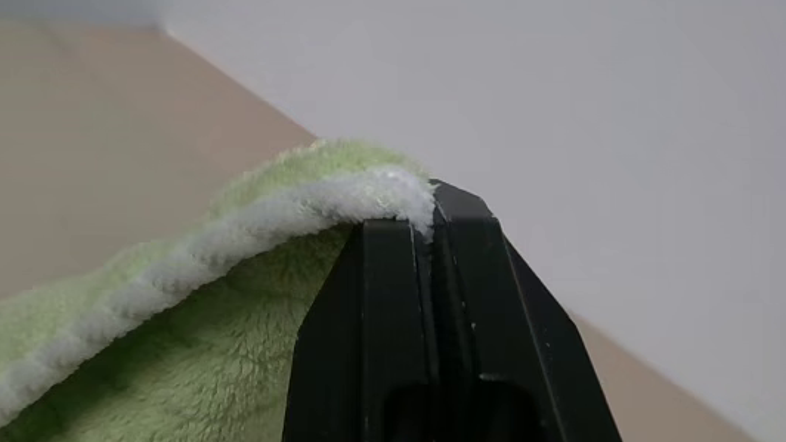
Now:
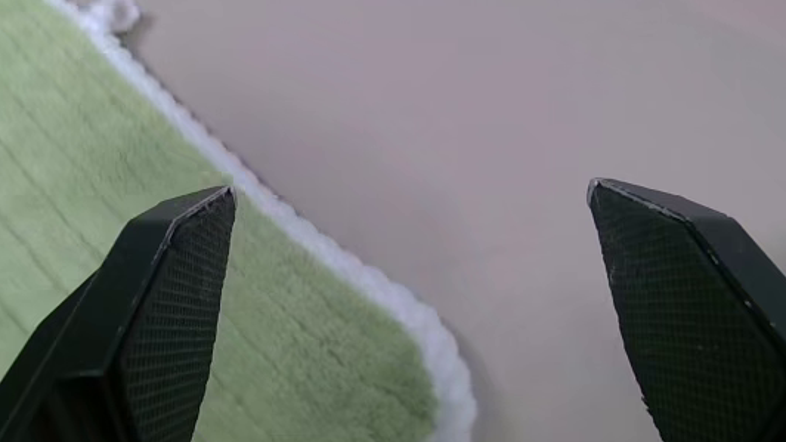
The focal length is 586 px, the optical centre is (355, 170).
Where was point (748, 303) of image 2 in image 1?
on the gripper
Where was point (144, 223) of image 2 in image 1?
on the gripper
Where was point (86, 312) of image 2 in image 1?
on the gripper
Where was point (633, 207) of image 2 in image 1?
on the gripper
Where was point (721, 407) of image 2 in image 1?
on the gripper
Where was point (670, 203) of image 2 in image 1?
on the gripper
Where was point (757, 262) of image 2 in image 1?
on the gripper
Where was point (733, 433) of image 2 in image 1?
on the gripper
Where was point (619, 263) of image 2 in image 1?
on the gripper
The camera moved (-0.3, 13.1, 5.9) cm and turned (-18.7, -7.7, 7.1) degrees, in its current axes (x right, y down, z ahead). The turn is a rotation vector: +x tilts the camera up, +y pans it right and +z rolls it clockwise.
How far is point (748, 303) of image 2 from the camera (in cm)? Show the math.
Match in image 1: it moves with the camera, so can't triangulate
Depth ≈ 6.4 cm
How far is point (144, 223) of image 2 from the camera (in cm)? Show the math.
Match in image 1: it moves with the camera, so can't triangulate
Depth ≈ 7.6 cm
